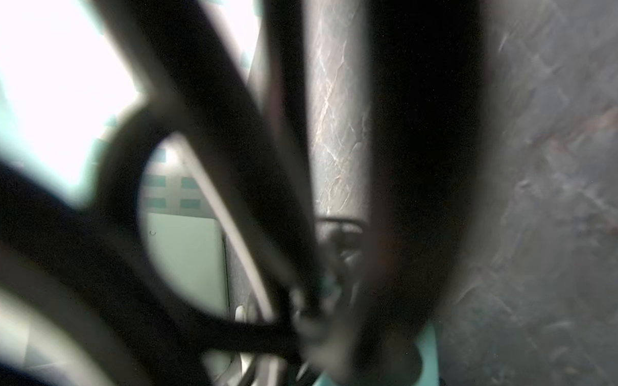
Tell me the distance from the camera to point column 34, row 17.
Options: 358 mm | 220 mm
Answer: 358 mm
Is point column 171, row 223 or is point column 91, row 68 the farther one from the camera?
Options: point column 91, row 68 | point column 171, row 223
Answer: point column 171, row 223
Let me know the depth of point column 580, row 299.
Options: 36 mm | 102 mm | 60 mm
Answer: 60 mm
